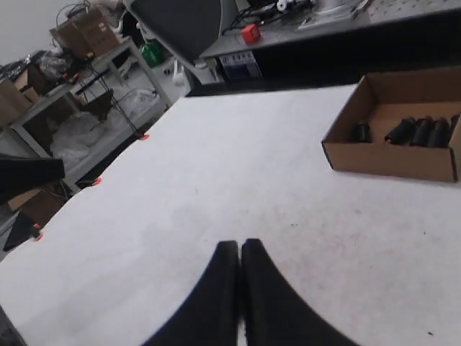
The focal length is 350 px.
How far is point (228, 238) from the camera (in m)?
0.470
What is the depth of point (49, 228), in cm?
70.0
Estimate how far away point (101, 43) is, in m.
2.093
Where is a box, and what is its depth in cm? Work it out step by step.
Location: (87, 32)
Edge pixels: (67, 47), (108, 23)
Size in pixels = √((108 - 67)² + (47 - 23)²) = 48 px
Real size ≈ 27.1 cm
Distance = focal length · real size / size in pixels = 350 · 27.1 / 48 = 197.6 cm
